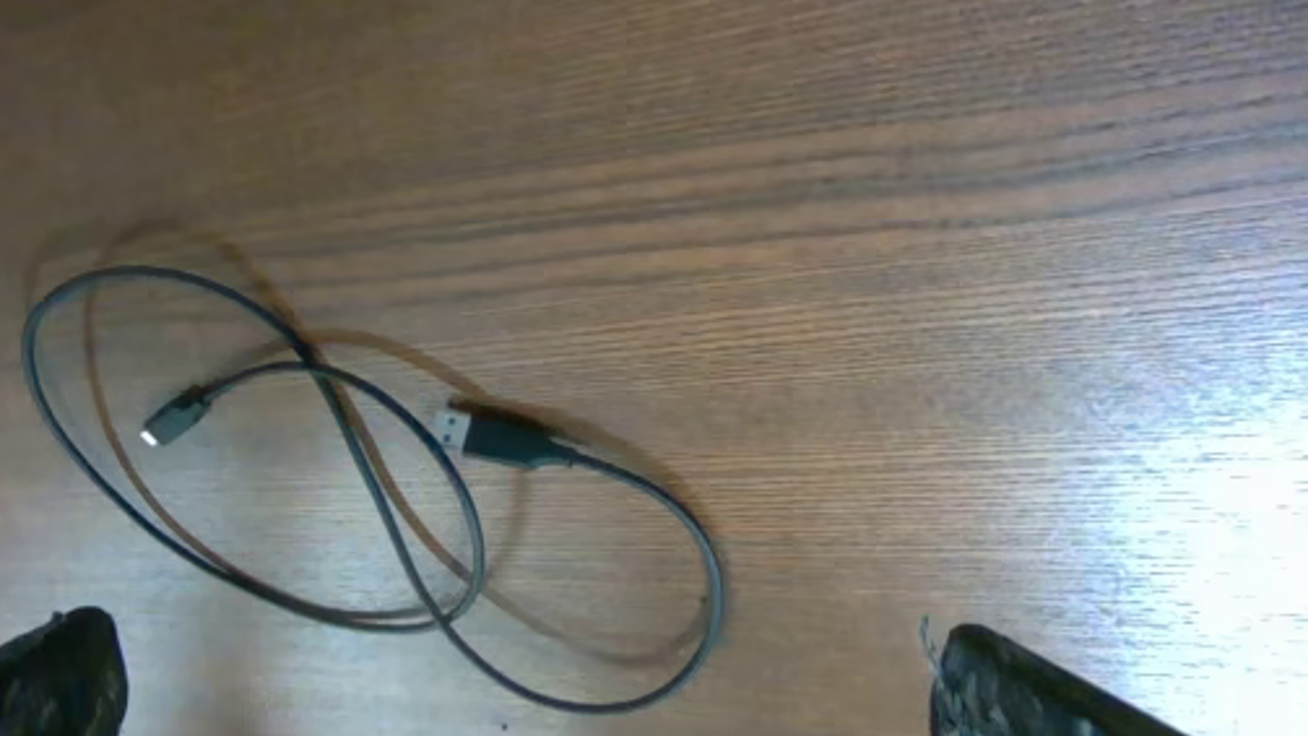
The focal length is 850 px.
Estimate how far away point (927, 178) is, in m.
0.217
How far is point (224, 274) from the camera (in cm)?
29.8
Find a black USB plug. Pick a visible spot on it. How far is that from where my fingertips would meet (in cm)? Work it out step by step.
Where the fingertips would meet: at (534, 661), depth ≈ 9.5 cm
Black USB plug: at (482, 433), depth ≈ 28.1 cm
Forward = object depth - fingertip depth = 28.1 - 9.5 = 18.6 cm
Right of the fingertips ≈ -1.8 cm
Down from the fingertips ≈ -0.8 cm
Straight-line distance = √(forward² + right² + down²) = √(18.6² + (-1.8)² + (-0.8)²) = 18.7 cm
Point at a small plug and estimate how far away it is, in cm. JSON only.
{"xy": [183, 414], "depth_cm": 32.5}
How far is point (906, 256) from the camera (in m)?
0.226
